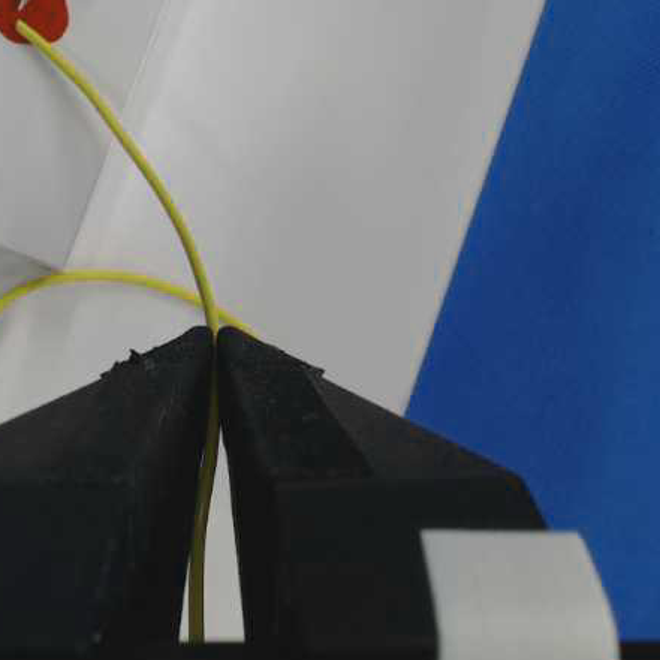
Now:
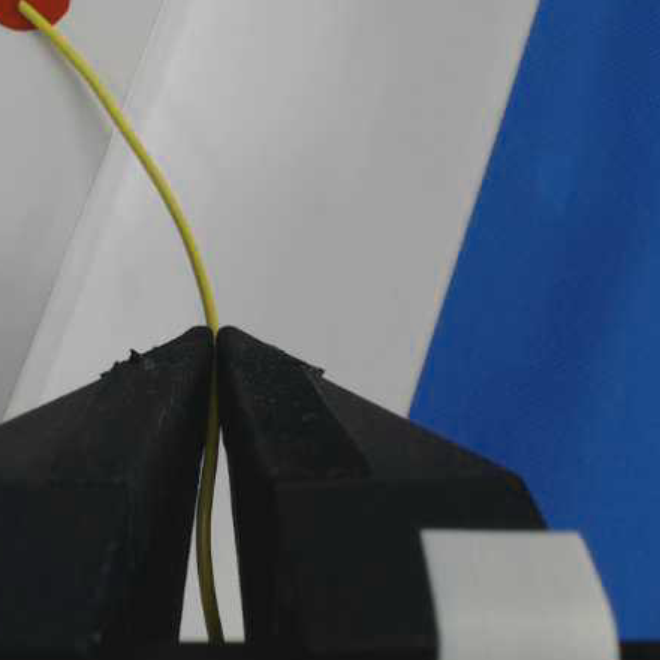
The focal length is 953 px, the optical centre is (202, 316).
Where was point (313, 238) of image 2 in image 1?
[396, 3]
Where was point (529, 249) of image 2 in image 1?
[604, 23]
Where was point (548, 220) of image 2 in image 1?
out of view
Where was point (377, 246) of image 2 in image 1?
[458, 12]
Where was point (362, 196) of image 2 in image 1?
out of view
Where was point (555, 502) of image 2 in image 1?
[624, 268]
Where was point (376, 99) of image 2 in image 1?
out of view
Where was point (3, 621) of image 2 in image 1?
on the gripper
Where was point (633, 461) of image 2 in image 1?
out of view
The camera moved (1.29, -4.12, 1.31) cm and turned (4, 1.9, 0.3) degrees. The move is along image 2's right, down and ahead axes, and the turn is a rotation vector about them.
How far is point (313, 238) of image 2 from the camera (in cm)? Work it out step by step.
Match in image 1: (396, 3)
Lens distortion: small
Without the rotation = (396, 3) rotated by (-4, -1.9, -0.3) degrees = (358, 76)
Shift in y = 76 - 238 = -162 px
Pixels from centre = 76 - 316 = -240 px
Depth = (focal length · move down - pixels from centre · move ahead) / shift = (953 · (-4.12) - (-240) · 1.31) / (-162) = (-3926.36 - (-314.4)) / (-162) = -3611.96 / (-162) = 22.3 cm
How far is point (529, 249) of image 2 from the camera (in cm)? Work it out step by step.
Match in image 1: (604, 23)
Lens distortion: small
Without the rotation = (604, 23) rotated by (-4, -1.9, -0.3) degrees = (559, 96)
Shift in y = 96 - 249 = -153 px
Pixels from centre = 96 - 316 = -220 px
Depth = (focal length · move down - pixels from centre · move ahead) / shift = (953 · (-4.12) - (-220) · 1.31) / (-153) = (-3926.36 - (-288.2)) / (-153) = -3638.16 / (-153) = 23.8 cm
